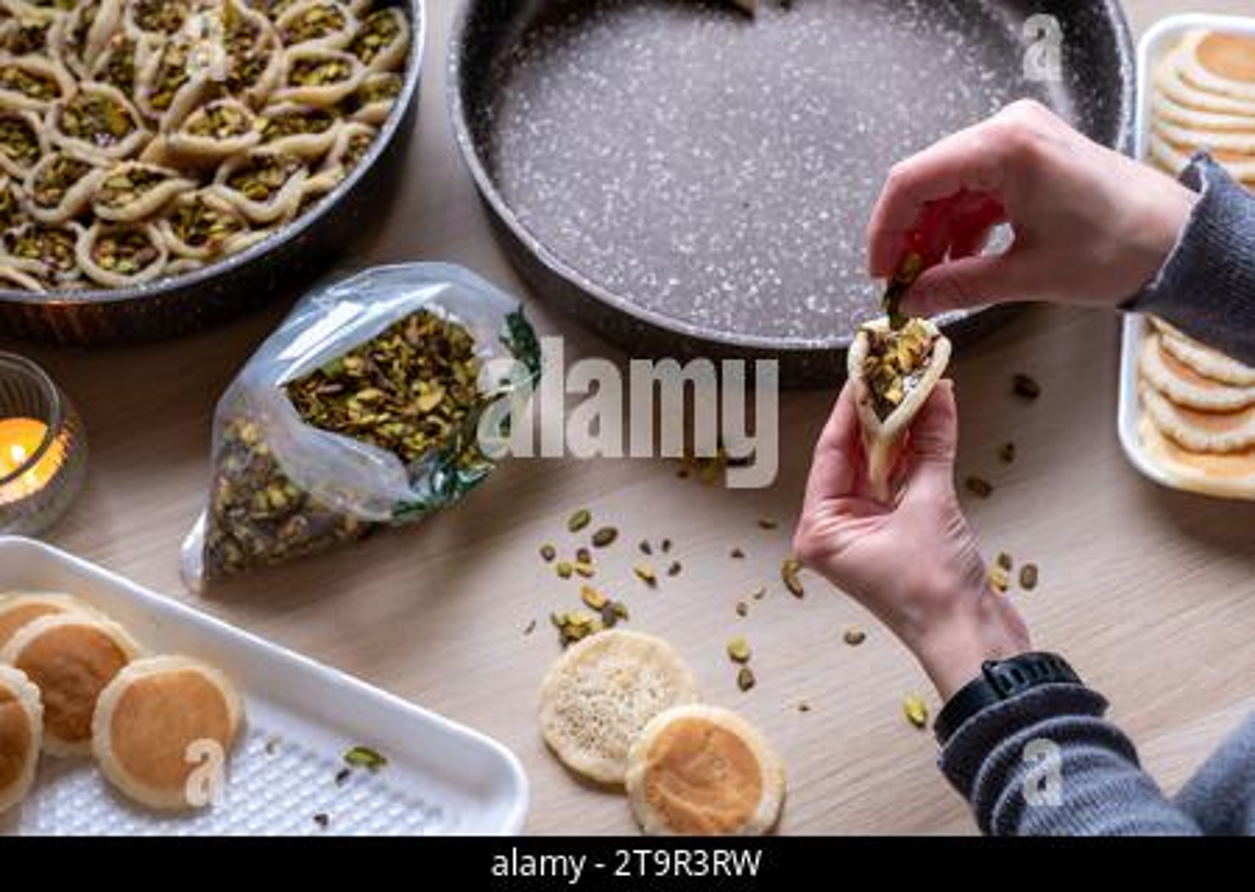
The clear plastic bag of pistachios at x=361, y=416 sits 99.1 centimetres from the camera.
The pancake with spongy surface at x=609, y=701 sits 98.7 centimetres from the camera.
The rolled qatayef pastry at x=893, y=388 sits 94.2 centimetres from the camera.
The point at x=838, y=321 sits 105.5 centimetres from the camera.
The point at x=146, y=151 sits 106.9 centimetres from the camera.
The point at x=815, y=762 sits 98.7 centimetres from the camera.
